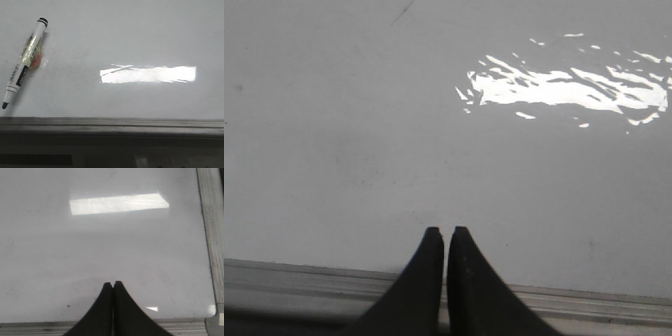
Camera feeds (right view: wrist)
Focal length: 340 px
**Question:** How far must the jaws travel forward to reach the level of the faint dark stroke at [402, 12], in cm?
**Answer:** Along where the gripper points, the separation between its tips and the faint dark stroke at [402, 12] is 10 cm.

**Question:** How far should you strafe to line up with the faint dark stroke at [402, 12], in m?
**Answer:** I need to move sideways to line up with the faint dark stroke at [402, 12], and the move is 0.02 m left.

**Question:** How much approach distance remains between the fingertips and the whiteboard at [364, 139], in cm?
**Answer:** In the gripper's forward direction, the gap from the tips to the whiteboard at [364, 139] measures 6 cm.

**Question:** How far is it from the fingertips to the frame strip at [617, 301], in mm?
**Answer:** Measured from the fingertips, the frame strip at [617, 301] is 88 mm away.

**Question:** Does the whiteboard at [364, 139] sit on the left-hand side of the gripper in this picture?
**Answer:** yes

